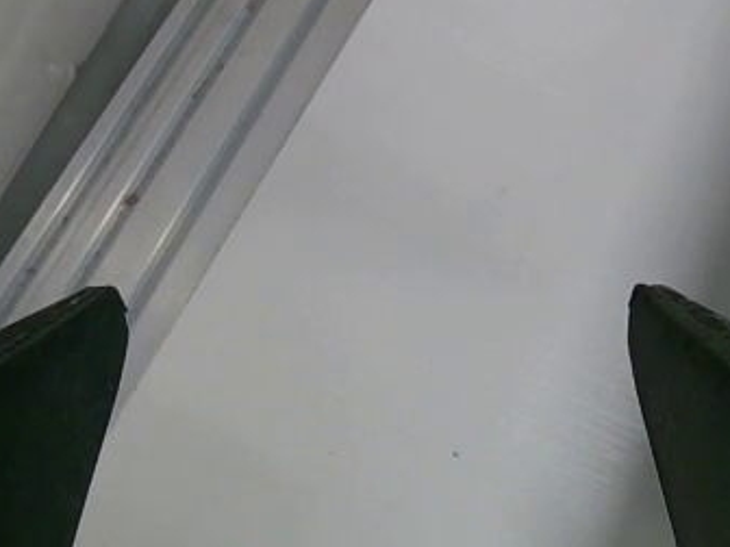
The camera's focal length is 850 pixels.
Distance of the surface at 707,302 from camera < 84cm? Return a boolean. True
Tell me how far into the scene the surface at 685,350 sits, measured from the camera. No need to be exact. 12cm.
What is the distance between the camera and the surface at 111,500? No need to be exact. 36cm.
